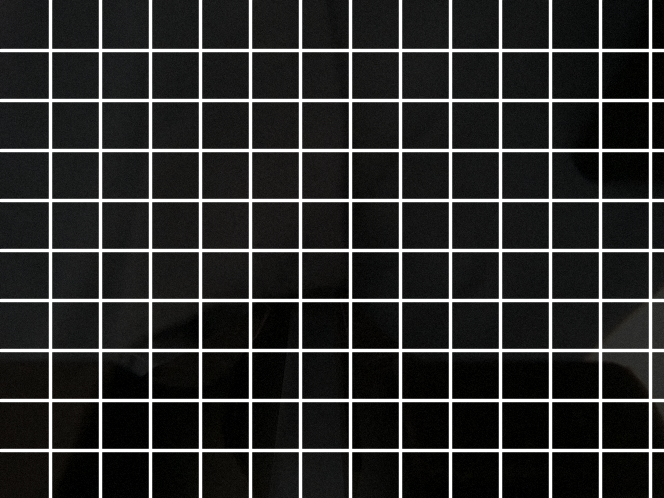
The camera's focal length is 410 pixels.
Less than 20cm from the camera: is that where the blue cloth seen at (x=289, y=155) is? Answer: Yes
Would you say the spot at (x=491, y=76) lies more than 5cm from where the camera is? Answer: Yes
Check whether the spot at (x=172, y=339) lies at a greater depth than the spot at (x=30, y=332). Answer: No
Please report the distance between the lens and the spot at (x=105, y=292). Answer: 15.8cm
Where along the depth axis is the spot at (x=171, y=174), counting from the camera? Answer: 12.7cm
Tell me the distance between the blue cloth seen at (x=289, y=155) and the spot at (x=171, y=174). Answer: 3.8cm
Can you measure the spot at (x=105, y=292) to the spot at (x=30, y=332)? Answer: 4.5cm
